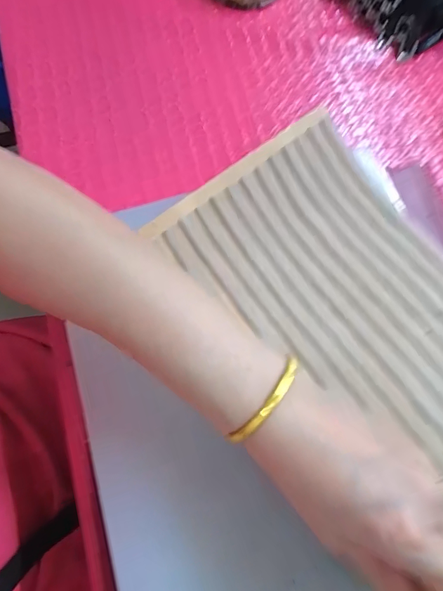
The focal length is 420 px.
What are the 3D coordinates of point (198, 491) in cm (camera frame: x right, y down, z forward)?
(-1.5, 12.2, 27.8)

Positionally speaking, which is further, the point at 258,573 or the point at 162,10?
the point at 162,10

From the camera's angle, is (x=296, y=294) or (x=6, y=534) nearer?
(x=296, y=294)

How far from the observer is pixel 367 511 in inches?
7.18

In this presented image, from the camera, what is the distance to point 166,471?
0.926 ft

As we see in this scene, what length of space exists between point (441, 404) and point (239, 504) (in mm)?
142

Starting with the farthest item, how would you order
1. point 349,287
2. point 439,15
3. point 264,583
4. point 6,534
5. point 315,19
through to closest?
point 315,19, point 439,15, point 6,534, point 349,287, point 264,583

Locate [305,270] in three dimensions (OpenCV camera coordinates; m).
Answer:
(0.059, -0.019, 0.297)

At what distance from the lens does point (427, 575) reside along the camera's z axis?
18.1cm

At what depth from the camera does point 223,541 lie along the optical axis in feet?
0.88

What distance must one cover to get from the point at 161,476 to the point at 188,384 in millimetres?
106

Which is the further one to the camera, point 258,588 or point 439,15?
point 439,15

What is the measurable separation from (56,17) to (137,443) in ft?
1.38

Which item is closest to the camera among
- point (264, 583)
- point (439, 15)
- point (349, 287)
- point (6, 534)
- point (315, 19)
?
point (264, 583)

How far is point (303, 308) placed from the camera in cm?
29.3

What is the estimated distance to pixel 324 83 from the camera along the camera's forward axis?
397 mm

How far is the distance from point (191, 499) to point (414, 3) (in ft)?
1.55

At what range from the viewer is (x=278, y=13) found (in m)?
0.42

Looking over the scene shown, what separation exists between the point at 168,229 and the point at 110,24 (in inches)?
10.87

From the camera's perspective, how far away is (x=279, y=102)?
39.0 centimetres

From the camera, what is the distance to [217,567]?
0.872 ft

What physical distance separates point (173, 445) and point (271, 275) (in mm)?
130

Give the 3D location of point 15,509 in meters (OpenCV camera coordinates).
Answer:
(-0.161, 0.165, 0.342)
